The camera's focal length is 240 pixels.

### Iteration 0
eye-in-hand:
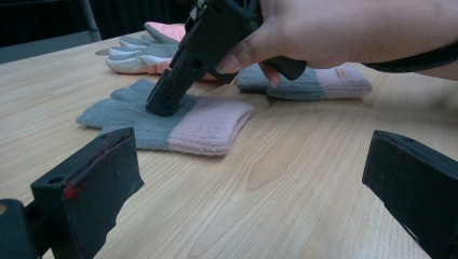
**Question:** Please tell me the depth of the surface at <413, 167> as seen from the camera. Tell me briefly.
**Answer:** Around 72 mm.


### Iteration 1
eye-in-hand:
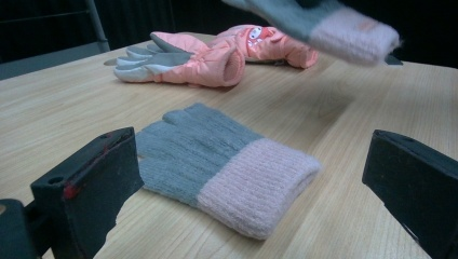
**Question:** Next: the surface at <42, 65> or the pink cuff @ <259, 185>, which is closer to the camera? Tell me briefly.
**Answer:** Closer: the pink cuff @ <259, 185>

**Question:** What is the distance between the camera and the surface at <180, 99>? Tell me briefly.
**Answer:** Close to 298 mm.

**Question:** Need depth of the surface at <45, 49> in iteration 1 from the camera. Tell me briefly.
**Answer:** Roughly 1325 mm from the viewpoint.


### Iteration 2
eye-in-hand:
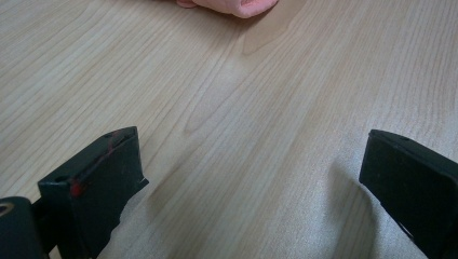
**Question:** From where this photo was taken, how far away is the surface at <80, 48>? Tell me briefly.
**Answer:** Maybe 154 mm.

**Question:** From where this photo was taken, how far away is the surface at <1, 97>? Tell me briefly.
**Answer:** Looks like 137 mm.

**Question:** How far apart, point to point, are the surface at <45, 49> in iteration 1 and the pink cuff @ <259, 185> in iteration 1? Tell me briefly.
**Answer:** That's roughly 1658 mm.

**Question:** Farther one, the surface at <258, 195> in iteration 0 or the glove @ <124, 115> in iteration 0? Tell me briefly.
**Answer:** It would be the glove @ <124, 115> in iteration 0.

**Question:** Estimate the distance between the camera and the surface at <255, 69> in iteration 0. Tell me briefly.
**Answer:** Maybe 318 mm.

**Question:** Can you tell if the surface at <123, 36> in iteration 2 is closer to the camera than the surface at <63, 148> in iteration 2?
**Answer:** No

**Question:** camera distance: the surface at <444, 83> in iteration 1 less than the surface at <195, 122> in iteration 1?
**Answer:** No

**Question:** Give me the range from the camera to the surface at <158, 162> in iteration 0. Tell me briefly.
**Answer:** 190 mm, roughly.

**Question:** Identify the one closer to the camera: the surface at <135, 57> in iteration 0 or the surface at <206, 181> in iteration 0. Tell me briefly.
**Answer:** I'd say the surface at <206, 181> in iteration 0.

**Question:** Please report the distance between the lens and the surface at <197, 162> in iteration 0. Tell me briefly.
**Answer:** 190 mm.

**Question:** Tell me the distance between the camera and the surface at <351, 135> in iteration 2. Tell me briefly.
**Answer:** Depth: 110 mm.

